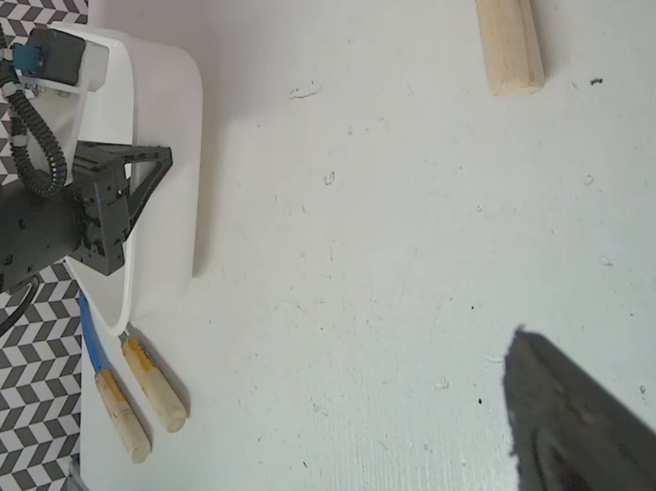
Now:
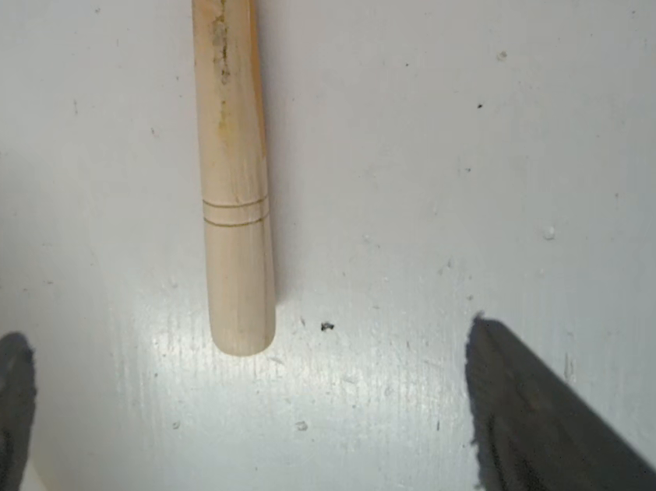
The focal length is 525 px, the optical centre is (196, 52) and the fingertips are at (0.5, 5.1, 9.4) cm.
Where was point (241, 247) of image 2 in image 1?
[501, 9]
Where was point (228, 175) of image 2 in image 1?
out of view
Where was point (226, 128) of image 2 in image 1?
out of view
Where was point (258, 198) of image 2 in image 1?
out of view
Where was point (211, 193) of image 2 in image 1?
out of view
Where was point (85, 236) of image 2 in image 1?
[401, 72]
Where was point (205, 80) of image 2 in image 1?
out of view
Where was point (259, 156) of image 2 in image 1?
out of view
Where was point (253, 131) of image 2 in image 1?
out of view
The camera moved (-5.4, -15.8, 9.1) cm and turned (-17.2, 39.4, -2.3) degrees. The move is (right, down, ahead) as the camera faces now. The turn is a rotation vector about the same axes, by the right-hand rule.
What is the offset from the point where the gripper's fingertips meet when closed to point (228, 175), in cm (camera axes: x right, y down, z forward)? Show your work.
Same point in image 1: out of view, so can't triangulate
Depth by eye: about 17.9 cm
Right of the camera: about 1.1 cm
Down from the camera: about 3.9 cm
Offset = (right, down, depth) - fingertips = (1.1, 3.9, 17.9) - (0.5, 5.1, 9.4) = (0.6, -1.2, 8.5) cm
Is that point where the fingertips would close? no
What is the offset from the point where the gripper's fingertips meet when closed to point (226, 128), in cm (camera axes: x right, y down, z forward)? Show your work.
Same point in image 1: out of view, so can't triangulate
Depth by eye: about 17.7 cm
Right of the camera: about 1.0 cm
Down from the camera: about 2.4 cm
Offset = (right, down, depth) - fingertips = (1.0, 2.4, 17.7) - (0.5, 5.1, 9.4) = (0.5, -2.7, 8.3) cm
Is that point where the fingertips would close? no
